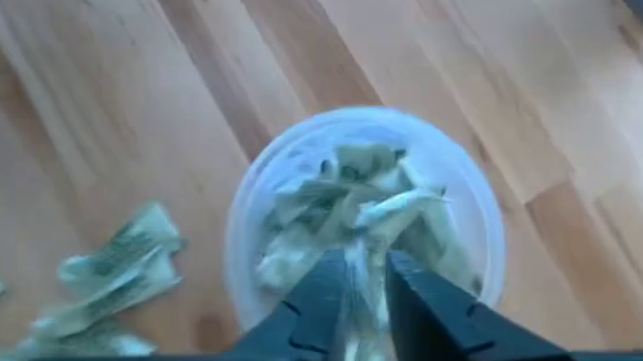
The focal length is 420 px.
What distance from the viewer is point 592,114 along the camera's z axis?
0.270 meters

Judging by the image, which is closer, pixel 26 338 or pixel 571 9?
pixel 26 338

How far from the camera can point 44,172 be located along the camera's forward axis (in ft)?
0.747

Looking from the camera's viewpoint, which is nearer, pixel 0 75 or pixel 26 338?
pixel 26 338

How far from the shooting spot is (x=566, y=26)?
28.0 centimetres

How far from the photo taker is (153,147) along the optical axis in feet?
0.775

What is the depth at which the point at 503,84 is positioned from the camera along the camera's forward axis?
10.52 inches

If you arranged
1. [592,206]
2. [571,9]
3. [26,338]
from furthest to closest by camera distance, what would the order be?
[571,9], [592,206], [26,338]

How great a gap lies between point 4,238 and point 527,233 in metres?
0.294

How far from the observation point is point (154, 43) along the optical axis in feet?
0.813

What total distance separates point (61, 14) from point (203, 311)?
19.0 cm

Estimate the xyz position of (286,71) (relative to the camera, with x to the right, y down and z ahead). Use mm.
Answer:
(-21, -65, 253)

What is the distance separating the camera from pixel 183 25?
0.252 m

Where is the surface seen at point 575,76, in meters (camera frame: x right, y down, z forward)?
(0.169, -0.069, 0.274)

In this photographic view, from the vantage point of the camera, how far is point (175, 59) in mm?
247

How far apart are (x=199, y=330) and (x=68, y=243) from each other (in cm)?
8.4

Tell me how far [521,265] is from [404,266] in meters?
0.187
